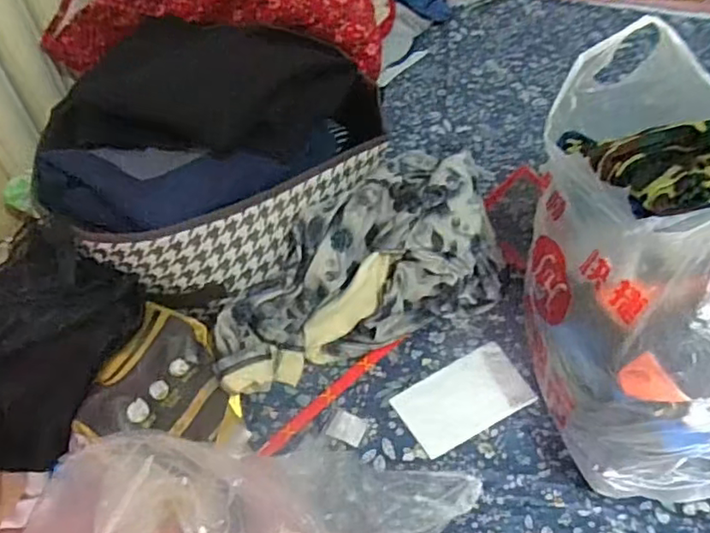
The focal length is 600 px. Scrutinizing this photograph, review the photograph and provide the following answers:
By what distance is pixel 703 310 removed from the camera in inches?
17.12

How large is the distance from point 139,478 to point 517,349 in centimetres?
44.8

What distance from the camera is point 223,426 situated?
1.912 feet

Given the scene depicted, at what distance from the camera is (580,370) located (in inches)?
21.76

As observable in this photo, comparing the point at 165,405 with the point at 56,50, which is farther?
the point at 56,50

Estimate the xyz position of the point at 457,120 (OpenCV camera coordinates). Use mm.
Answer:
(173, -248, 1014)

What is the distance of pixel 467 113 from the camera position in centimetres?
102.8

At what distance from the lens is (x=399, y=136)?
98.1cm

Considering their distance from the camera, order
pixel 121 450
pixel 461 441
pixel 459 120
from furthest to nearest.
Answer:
pixel 459 120
pixel 461 441
pixel 121 450

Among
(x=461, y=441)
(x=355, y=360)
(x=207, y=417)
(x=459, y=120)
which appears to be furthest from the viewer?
(x=459, y=120)

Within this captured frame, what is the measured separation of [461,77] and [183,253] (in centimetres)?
68.4

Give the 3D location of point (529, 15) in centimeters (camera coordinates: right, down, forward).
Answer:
(35.2, -50.7, 121.2)

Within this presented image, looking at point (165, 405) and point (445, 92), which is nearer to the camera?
point (165, 405)

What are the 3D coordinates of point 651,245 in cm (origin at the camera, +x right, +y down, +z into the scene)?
(25.1, -1.7, 50.2)

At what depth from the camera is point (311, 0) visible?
886mm

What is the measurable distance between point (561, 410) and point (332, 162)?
370 mm

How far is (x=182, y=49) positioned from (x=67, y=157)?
0.185m

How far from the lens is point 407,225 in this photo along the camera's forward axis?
0.677 m

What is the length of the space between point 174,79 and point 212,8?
21.4cm

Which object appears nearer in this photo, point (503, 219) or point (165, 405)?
point (165, 405)

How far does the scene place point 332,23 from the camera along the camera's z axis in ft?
2.946

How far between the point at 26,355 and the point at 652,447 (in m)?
0.590

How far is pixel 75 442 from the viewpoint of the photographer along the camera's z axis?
53.5 centimetres
